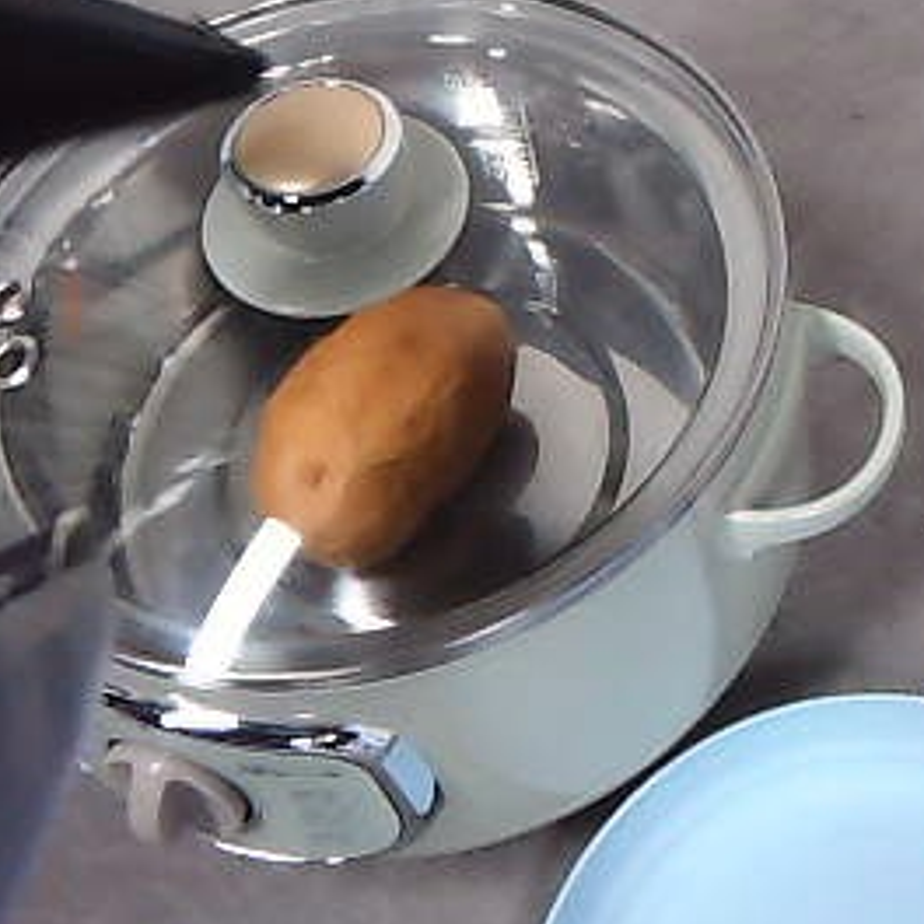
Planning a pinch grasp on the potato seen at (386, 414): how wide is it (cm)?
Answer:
Approx. 5.9 centimetres
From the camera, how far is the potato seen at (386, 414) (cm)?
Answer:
Approx. 45.3 centimetres
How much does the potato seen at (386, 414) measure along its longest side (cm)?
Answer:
Approx. 8.7 centimetres
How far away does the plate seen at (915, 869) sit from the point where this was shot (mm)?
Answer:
Approx. 455 millimetres
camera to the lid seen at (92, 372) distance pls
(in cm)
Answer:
Approx. 48.3 centimetres
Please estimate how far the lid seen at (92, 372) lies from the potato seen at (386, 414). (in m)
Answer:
Approx. 0.100 metres
